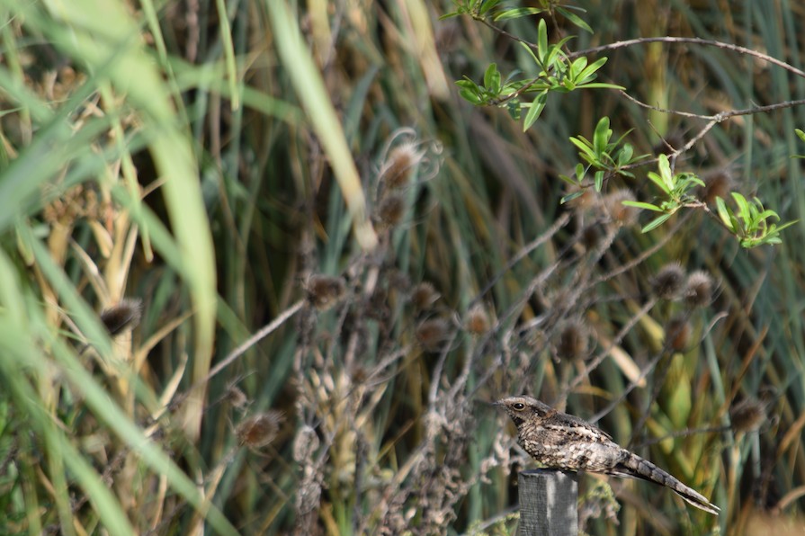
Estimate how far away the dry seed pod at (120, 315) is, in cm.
1504.5
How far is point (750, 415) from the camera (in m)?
15.388
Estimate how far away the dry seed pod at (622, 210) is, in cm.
1535.1
